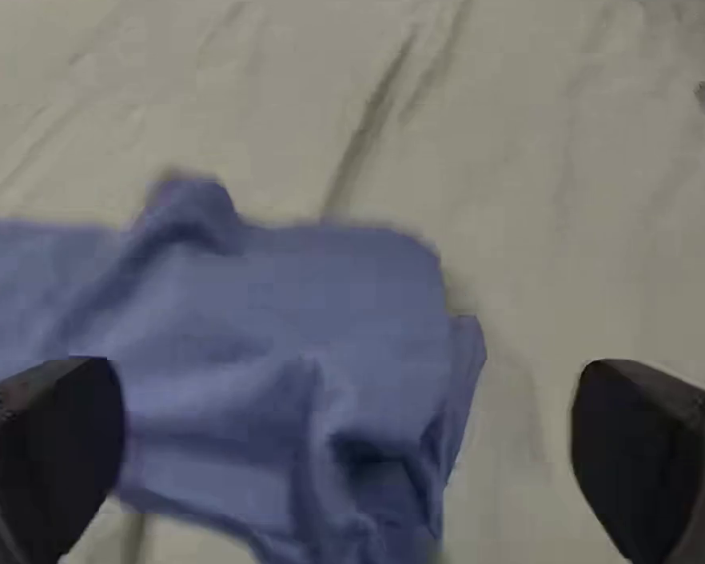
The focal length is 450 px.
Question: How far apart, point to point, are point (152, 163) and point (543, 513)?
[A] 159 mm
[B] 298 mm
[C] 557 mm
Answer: [B]

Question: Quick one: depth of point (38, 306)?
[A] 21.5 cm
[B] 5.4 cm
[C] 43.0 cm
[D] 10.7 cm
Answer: [A]

